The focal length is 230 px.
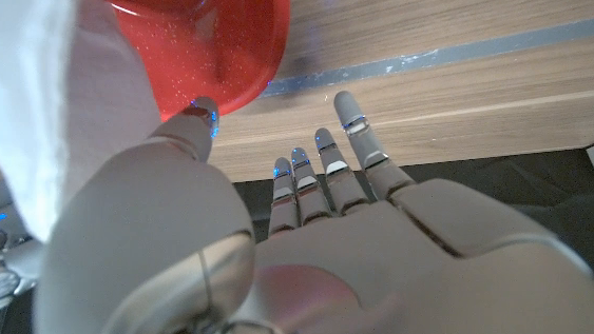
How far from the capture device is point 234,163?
1.296ft

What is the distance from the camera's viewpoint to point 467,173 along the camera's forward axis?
40.8 cm

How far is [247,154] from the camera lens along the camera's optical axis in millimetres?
360

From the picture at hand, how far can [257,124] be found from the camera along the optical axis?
0.928 feet

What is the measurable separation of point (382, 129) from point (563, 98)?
179 millimetres

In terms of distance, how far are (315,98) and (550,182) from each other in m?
0.404

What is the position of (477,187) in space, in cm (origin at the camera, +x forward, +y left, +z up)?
(39.8, -29.2, -3.0)

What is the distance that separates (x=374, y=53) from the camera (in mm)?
192

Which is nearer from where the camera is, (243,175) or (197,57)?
(197,57)

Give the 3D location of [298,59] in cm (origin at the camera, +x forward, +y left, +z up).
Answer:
(19.3, 0.0, 8.1)

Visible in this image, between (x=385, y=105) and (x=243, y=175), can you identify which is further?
(x=243, y=175)

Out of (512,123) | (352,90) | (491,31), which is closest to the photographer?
(491,31)

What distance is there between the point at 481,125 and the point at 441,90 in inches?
4.59

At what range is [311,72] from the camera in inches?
8.18

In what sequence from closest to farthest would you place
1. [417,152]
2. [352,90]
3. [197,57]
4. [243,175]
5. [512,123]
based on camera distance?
[197,57], [352,90], [512,123], [417,152], [243,175]

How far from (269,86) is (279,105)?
3.1 centimetres

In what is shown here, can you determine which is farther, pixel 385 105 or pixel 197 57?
pixel 385 105

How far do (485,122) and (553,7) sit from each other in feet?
0.515

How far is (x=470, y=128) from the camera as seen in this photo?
0.314 meters

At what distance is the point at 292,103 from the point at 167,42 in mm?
131

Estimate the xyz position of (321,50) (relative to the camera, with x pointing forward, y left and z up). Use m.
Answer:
(0.186, -0.019, 0.085)

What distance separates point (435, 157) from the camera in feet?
1.310

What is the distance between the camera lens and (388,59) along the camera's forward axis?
0.199 metres
